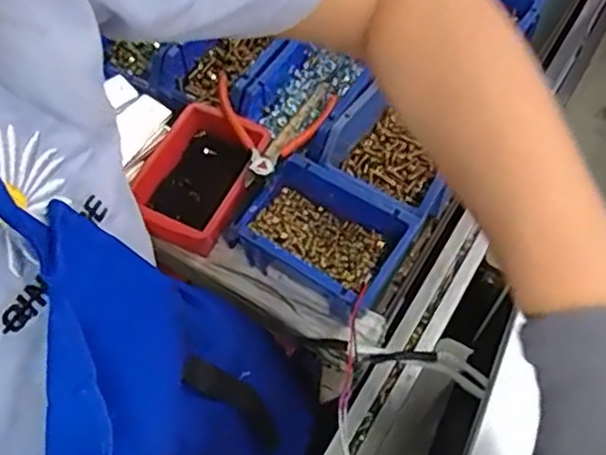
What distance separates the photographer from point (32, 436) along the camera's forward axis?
0.25 meters

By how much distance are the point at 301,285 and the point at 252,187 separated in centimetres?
10.6

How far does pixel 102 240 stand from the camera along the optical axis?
0.25 m

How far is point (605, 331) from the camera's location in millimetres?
244

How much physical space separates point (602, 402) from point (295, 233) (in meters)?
0.43

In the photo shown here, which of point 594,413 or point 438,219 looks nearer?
point 594,413

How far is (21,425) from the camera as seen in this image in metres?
0.25

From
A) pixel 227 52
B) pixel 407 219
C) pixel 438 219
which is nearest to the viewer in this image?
pixel 407 219

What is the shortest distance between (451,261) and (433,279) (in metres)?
0.03

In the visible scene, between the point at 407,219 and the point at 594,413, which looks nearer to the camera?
the point at 594,413

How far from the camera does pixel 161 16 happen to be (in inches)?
10.26

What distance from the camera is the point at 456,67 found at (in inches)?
11.65

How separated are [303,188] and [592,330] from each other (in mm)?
420

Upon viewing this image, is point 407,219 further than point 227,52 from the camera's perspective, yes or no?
No

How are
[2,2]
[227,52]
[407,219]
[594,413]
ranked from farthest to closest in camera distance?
[227,52]
[407,219]
[594,413]
[2,2]

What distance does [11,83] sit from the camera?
0.21 meters

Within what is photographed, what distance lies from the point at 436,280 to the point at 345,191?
0.477 ft

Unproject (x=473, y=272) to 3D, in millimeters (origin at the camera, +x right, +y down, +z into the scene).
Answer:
(174, 46, 685)

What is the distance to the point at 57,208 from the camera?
0.750 feet

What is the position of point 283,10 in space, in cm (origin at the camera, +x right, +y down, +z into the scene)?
(-0.9, -9.4, 28.8)

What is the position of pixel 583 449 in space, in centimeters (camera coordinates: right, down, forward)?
(9.7, 7.7, 23.2)

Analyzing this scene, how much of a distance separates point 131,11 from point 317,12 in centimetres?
10.1

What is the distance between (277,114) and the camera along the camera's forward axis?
0.72m
